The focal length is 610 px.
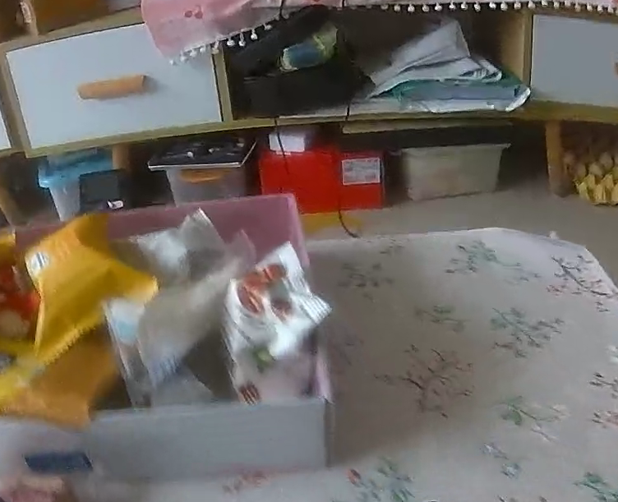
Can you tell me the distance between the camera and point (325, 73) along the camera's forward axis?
100.7 cm

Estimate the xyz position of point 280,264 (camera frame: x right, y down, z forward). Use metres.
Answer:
(-0.014, 0.007, 0.311)

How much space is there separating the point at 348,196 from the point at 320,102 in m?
0.192

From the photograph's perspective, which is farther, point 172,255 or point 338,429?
point 172,255

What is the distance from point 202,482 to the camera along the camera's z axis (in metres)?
0.261

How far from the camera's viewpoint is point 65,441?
24.3 centimetres

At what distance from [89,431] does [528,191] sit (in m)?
1.124

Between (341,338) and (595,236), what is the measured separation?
0.893 meters

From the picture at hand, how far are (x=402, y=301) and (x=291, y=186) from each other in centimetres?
75.8

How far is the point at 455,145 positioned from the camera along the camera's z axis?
1.114 meters

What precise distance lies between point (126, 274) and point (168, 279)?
0.022 m

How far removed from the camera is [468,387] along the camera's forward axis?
0.310 metres

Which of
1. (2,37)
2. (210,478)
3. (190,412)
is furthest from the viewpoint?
(2,37)

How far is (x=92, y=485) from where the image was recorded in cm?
25.7

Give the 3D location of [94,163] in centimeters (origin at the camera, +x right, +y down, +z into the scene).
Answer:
(-40.4, -17.7, 111.7)

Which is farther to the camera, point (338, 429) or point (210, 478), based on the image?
point (338, 429)

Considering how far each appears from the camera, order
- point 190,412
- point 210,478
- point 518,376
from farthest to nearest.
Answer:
point 518,376
point 210,478
point 190,412

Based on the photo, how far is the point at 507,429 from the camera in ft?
0.933

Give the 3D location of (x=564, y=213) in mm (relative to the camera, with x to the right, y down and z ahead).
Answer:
(505, -90, 1132)

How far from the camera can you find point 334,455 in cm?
27.4

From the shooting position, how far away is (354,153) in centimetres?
109.7

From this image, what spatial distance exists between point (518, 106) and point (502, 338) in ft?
2.554

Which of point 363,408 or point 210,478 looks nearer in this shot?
point 210,478
